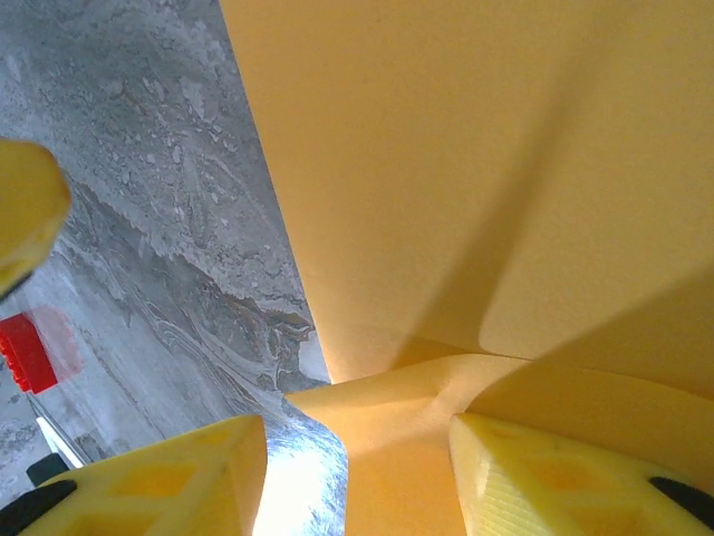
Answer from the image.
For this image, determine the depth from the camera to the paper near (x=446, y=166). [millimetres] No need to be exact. 72 mm
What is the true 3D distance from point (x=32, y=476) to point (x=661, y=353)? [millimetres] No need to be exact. 670 mm
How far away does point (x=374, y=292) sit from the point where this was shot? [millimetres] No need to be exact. 94 mm
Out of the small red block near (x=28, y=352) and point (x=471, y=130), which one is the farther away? the small red block near (x=28, y=352)
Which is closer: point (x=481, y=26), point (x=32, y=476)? point (x=481, y=26)
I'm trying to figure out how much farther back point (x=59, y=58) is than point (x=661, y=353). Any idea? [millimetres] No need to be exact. 84 mm
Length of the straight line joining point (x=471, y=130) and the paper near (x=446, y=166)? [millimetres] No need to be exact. 7 mm
